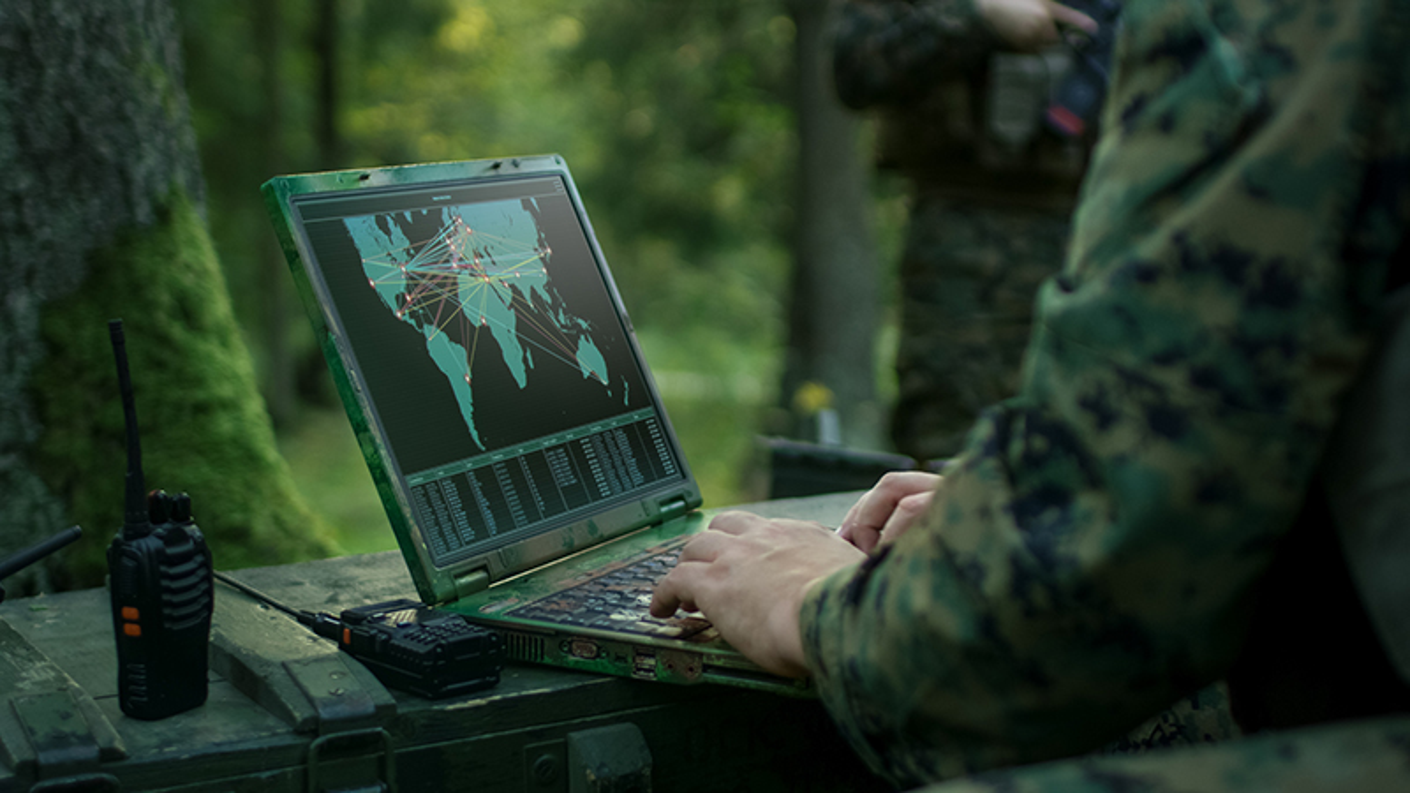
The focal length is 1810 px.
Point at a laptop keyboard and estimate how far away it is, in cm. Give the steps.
Location: (617, 598)
Edges: (508, 612), (707, 621)
Size in pixels = sqrt((707 - 508)^2 + (621 - 612)^2) = 199 px
Actual size ≈ 12.3 cm
Depth = focal length * actual size / size in pixels = 1810 * 12.3 / 199 = 111.9 cm
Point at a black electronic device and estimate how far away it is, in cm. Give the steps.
Location: (157, 587)
Edges: (118, 319), (171, 714)
Size in pixels = sqrt((171 - 118)^2 + (714 - 319)^2) = 399 px
Actual size ≈ 22.0 cm
Depth = focal length * actual size / size in pixels = 1810 * 22.0 / 399 = 99.8 cm
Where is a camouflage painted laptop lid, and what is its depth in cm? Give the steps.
Location: (482, 363)
Edges: (369, 170), (587, 543)
Size in pixels = sqrt((587 - 369)^2 + (543 - 170)^2) = 432 px
Actual size ≈ 28.8 cm
Depth = focal length * actual size / size in pixels = 1810 * 28.8 / 432 = 120.7 cm
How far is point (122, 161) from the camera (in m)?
1.500
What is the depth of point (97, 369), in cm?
148.7
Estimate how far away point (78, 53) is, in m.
1.463
